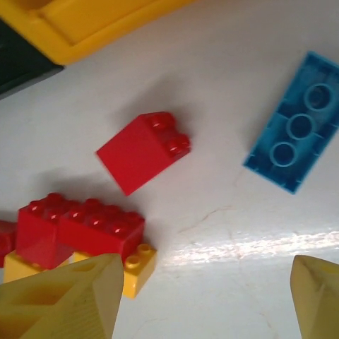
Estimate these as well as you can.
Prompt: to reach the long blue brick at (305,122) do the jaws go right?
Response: Yes.

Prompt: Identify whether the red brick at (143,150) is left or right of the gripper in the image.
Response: left

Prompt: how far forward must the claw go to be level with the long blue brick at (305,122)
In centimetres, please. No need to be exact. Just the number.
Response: 7

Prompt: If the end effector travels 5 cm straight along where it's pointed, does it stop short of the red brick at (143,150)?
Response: Yes.

